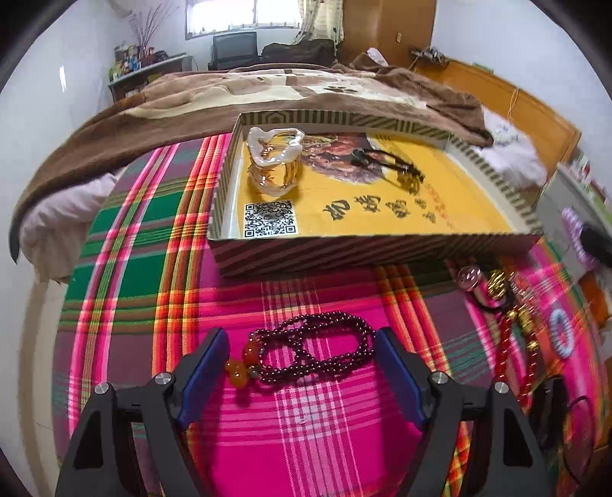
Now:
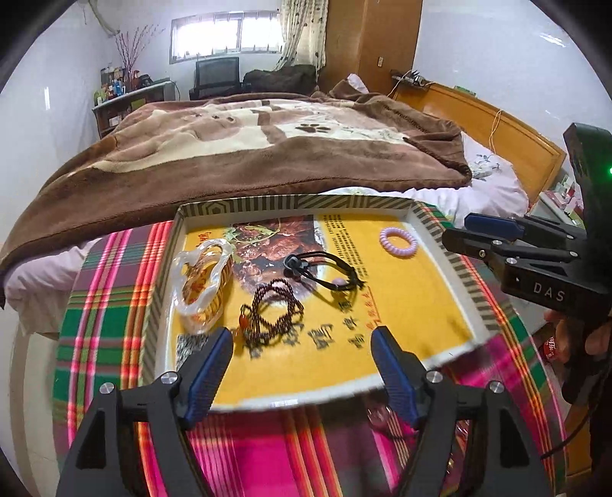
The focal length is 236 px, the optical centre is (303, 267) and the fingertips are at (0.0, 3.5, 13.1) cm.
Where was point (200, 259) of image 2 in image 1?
[273, 137]
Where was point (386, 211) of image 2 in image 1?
[428, 139]
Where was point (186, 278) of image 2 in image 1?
[262, 148]
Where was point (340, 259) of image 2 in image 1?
[400, 158]
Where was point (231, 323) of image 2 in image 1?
[306, 192]
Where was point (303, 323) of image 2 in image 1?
[379, 196]
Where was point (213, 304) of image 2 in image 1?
[290, 171]
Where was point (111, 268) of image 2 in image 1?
[159, 170]
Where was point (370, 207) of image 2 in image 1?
[415, 133]
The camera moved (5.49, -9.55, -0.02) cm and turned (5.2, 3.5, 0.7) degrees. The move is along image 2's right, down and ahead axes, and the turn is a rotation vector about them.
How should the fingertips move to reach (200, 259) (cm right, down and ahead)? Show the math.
Match in image 1: (273, 137)
Lens distortion: too large to triangulate
Estimated depth ~ 20.7 cm
Right of the camera ~ -9.8 cm
Down from the camera ~ -0.8 cm
Offset = (right, down, depth) - fingertips = (-9.8, -0.8, 20.7) - (0.0, 3.5, 13.1) = (-9.8, -4.3, 7.6) cm
Between the fingers? no
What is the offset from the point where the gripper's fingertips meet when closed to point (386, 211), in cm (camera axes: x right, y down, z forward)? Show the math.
Match in image 1: (428, 139)
Lens distortion: too large to triangulate
Estimated depth ~ 32.5 cm
Right of the camera ~ 12.3 cm
Down from the camera ~ -8.3 cm
Offset = (right, down, depth) - fingertips = (12.3, -8.3, 32.5) - (0.0, 3.5, 13.1) = (12.3, -11.8, 19.4) cm
Between the fingers? no
